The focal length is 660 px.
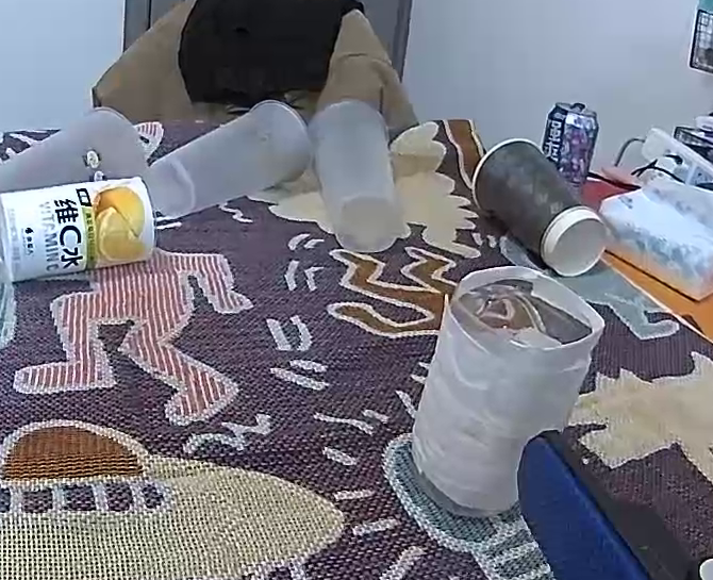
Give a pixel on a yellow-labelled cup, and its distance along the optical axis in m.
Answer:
(70, 231), 0.398 m

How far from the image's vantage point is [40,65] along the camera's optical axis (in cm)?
159.1

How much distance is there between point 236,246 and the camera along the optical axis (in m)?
0.516

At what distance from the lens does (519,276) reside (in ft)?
0.968

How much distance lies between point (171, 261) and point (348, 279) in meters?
0.133

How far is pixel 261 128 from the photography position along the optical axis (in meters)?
0.589

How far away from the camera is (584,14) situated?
4.250 ft

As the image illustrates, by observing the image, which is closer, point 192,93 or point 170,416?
point 170,416

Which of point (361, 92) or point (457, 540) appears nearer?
point (457, 540)

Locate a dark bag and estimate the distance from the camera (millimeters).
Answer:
(267, 45), 1099 millimeters

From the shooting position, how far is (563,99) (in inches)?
55.55

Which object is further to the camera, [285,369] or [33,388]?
[285,369]

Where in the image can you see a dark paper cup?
(539,204)

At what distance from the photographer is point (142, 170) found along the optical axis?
1.718 feet

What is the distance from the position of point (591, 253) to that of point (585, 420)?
0.717 feet

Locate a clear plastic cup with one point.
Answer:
[501, 385]

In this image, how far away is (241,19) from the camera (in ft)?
3.627

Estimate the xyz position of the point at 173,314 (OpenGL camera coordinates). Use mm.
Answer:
(-117, -16, -411)

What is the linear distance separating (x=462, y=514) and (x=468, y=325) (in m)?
0.099

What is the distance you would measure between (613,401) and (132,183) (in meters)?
0.358

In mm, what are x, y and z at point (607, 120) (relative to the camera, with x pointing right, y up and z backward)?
(545, 349, -1297)
